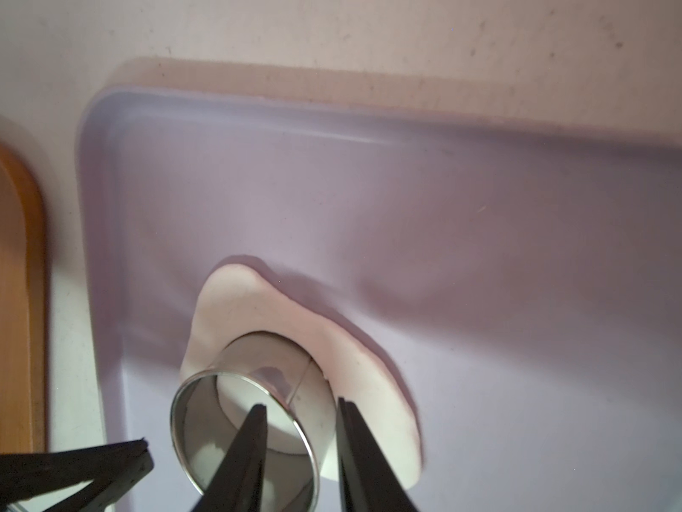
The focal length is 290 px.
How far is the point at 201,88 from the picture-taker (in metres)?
0.117

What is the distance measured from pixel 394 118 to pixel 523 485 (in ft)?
0.486

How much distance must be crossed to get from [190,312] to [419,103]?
0.142 metres

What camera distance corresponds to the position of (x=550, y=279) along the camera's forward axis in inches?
4.32

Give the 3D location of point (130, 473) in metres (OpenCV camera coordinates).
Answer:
(-0.102, 0.098, 0.127)

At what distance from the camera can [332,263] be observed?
0.410 ft

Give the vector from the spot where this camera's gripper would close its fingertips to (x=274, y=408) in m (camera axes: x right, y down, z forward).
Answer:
(-0.023, 0.022, 0.049)

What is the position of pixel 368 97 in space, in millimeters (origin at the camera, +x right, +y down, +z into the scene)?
(9, -54, 106)

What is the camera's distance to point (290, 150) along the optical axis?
0.116 meters

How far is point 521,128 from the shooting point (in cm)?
10.0

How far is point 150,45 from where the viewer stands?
0.117 m

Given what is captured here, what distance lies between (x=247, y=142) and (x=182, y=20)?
54 millimetres

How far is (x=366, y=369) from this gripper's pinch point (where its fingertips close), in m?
0.044

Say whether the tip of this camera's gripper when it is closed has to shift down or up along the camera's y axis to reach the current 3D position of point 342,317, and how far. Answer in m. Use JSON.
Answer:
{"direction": "up", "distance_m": 0.025}

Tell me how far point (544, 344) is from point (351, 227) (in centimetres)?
8.1

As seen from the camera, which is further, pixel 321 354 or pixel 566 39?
pixel 321 354

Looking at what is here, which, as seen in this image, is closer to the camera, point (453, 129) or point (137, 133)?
point (453, 129)

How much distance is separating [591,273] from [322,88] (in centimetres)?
11.1

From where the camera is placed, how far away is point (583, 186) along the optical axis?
0.101 meters

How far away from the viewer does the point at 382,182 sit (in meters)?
0.113

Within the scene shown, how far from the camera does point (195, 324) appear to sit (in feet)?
0.486

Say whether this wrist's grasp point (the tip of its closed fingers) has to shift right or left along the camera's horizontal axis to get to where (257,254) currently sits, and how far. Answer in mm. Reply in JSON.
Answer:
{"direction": "left", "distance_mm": 28}

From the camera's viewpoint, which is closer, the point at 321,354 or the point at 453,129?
the point at 453,129

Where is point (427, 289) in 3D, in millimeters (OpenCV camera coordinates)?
(34, 12, 119)

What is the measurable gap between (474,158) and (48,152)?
8.61 inches
